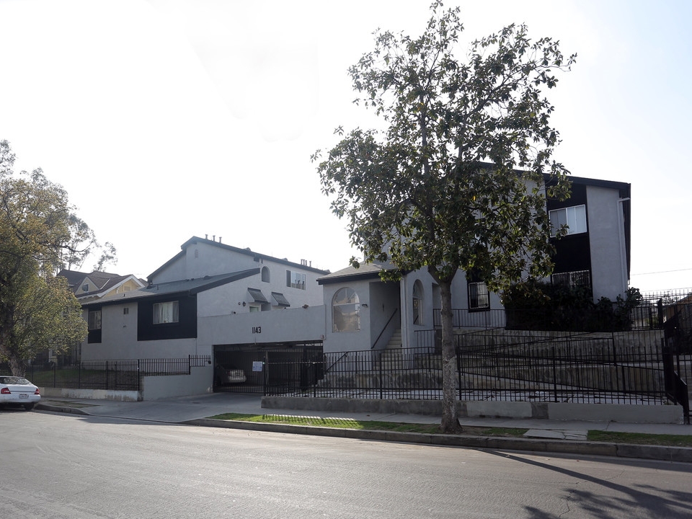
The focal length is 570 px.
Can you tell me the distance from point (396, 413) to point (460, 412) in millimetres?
1932

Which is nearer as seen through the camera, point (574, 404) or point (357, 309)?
point (574, 404)

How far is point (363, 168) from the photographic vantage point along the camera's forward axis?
13166 mm

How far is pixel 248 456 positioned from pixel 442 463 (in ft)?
11.5

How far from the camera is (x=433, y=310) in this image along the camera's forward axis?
26.8 meters

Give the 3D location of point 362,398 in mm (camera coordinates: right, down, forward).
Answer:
(495, 4267, 17350)

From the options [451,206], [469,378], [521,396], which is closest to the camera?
[451,206]

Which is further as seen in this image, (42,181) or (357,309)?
(42,181)

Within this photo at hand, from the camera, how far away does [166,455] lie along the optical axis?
10.4m

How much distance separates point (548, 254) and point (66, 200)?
1232 inches

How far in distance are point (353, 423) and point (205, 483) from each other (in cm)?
750

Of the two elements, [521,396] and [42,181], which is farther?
[42,181]

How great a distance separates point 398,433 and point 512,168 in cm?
667

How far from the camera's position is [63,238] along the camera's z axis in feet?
98.8

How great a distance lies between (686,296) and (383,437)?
61.8 feet

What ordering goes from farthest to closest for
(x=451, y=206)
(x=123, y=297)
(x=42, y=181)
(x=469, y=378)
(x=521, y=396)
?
(x=42, y=181) → (x=123, y=297) → (x=469, y=378) → (x=521, y=396) → (x=451, y=206)

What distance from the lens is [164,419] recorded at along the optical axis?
18.5m

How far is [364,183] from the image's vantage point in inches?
520

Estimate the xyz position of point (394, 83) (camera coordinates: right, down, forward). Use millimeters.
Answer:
(1185, -4280, 13853)

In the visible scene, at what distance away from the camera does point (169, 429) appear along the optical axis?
15543 mm

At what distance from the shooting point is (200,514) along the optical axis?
20.3 feet

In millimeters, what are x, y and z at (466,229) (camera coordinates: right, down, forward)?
(2638, -654, 12465)

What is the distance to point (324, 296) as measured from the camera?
26232 millimetres
